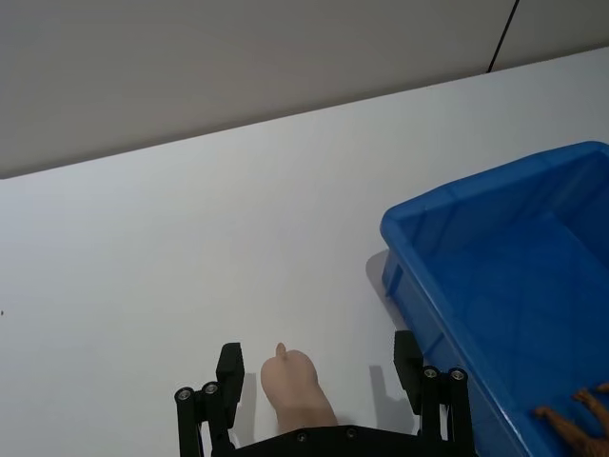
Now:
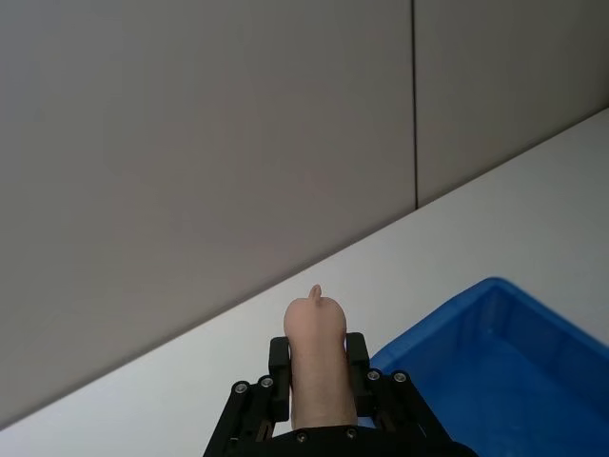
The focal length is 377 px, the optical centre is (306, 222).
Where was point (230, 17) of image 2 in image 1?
out of view
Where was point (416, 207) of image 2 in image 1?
[489, 69]
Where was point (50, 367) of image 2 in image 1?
[11, 124]
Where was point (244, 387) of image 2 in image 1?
on the gripper
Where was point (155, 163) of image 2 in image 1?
out of view
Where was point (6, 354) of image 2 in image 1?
out of view
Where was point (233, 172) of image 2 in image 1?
out of view
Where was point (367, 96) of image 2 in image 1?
out of view
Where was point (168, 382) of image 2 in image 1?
[155, 180]
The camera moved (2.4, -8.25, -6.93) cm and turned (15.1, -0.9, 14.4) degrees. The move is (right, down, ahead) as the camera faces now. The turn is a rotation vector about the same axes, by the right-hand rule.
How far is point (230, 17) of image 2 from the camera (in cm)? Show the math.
Same point in image 1: out of view, so can't triangulate
Depth by eye ≈ 30.3 cm
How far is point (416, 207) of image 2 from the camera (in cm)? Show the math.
Same point in image 1: (489, 69)
Lens distortion: small
Corrected for the turn = (489, 69) rotated by (-15.1, 0.9, -14.4) degrees = (452, 137)
Shift in y = 137 - 207 = -70 px
Pixels from centre = 137 - 222 = -85 px
Depth = (focal length · move down - pixels from centre · move ahead) / shift = (377 · (-8.25) - (-85) · (-6.93)) / (-70) = (-3110.25 - 589.05) / (-70) = -3699.3 / (-70) = 52.8 cm
